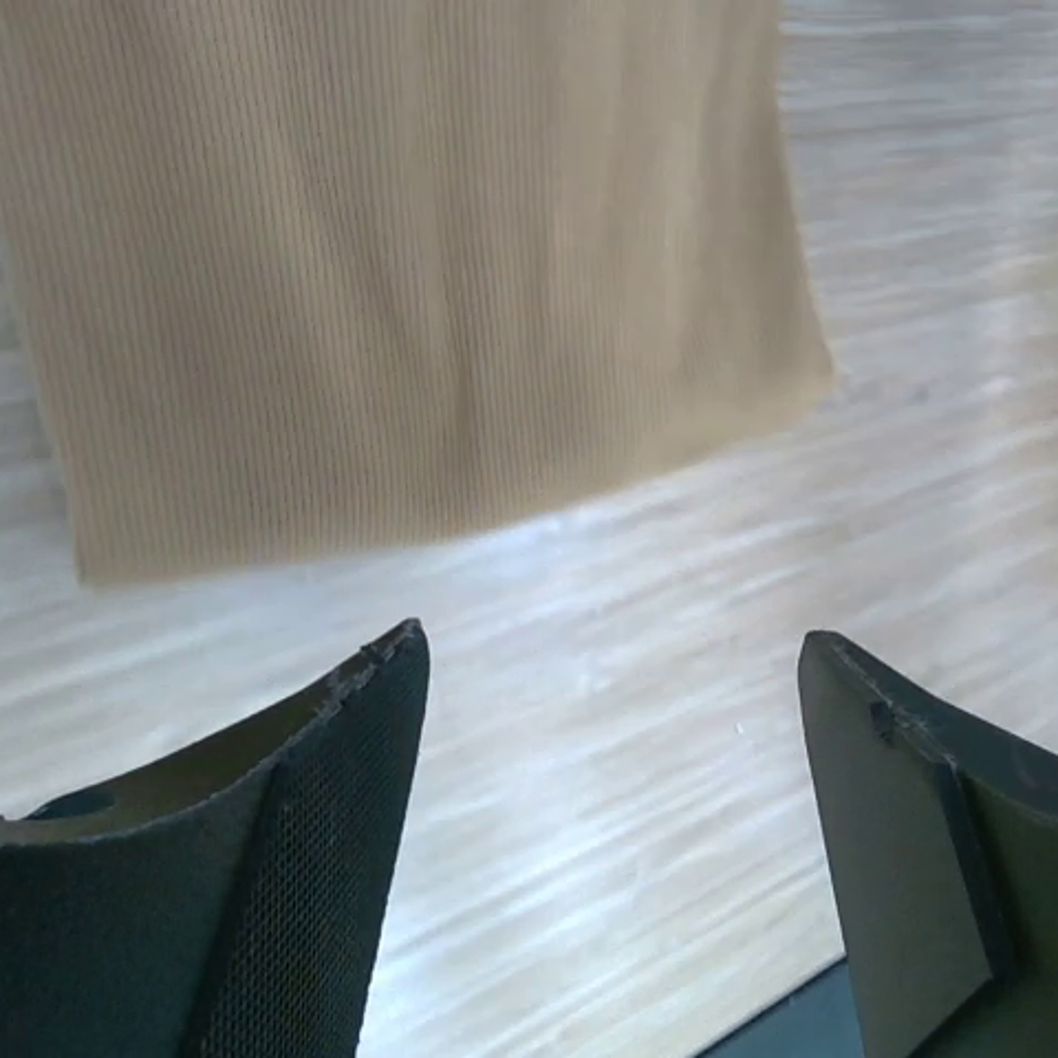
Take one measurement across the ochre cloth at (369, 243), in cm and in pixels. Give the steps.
Physical size ~ 16.8 cm
Opposite edges: (11, 294), (788, 184)
Apparent size = sqrt((788 - 11)**2 + (294 - 184)**2) = 785 px
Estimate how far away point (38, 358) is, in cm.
15.2
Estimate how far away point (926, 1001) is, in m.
0.089
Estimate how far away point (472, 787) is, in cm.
23.6
